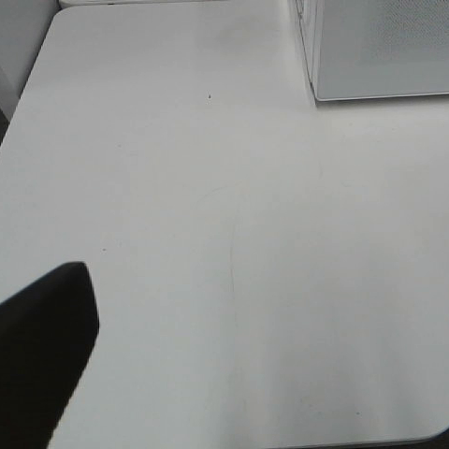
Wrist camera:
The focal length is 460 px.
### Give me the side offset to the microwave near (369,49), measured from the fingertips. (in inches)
Something like 4in right.

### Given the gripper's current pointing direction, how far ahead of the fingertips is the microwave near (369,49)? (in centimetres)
40cm ahead.

